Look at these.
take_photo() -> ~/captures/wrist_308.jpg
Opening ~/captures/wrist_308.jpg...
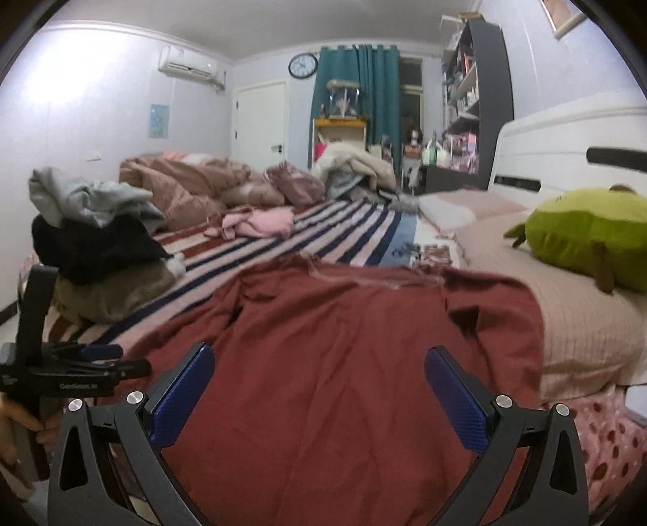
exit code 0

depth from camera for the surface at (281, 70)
98.8 inches
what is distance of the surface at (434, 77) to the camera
80.3 inches
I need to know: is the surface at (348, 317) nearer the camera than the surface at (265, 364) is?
no
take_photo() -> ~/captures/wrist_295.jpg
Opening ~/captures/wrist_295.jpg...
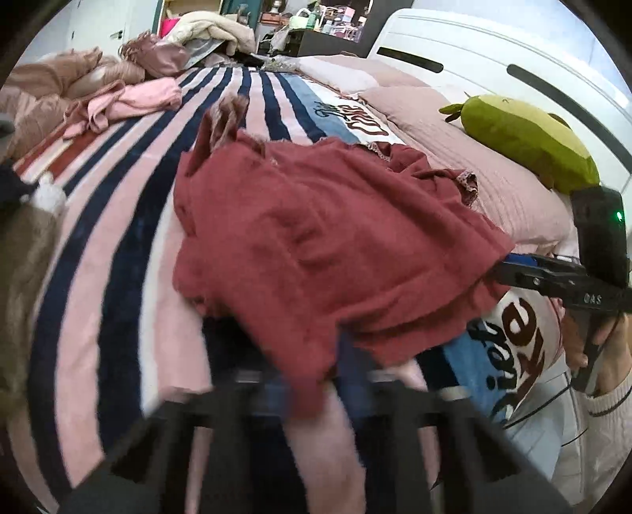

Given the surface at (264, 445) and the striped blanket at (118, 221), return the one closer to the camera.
the surface at (264, 445)
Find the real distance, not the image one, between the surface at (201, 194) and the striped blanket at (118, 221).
4.2 inches
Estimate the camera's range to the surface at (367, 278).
5.0 inches
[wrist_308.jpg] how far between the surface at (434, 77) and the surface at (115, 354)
138.1 inches
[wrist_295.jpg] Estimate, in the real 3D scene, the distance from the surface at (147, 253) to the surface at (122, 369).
3.3 inches
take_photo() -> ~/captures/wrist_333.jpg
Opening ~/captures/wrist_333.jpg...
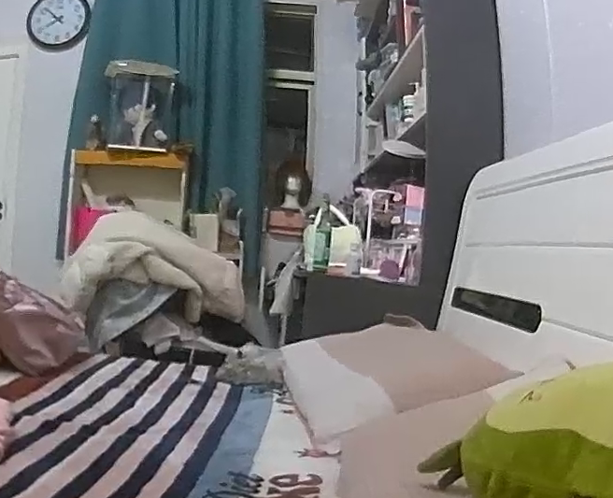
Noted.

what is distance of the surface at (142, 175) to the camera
118.0 inches
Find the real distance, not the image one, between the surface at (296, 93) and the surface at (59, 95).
54.5 inches
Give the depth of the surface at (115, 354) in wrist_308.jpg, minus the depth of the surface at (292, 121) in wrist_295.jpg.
-6.7 inches
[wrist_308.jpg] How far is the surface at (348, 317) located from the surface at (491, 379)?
7.8 inches
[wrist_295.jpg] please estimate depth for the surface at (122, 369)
3.7 inches
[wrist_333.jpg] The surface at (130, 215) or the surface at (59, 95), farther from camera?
the surface at (59, 95)
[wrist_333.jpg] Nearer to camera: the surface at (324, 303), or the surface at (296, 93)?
the surface at (324, 303)
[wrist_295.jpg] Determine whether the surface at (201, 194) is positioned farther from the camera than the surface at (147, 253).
no
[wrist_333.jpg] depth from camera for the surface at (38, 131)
121.7 inches
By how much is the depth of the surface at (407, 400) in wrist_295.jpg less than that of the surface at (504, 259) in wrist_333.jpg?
48.4 inches
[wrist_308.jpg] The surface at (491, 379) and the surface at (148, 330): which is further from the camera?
the surface at (148, 330)
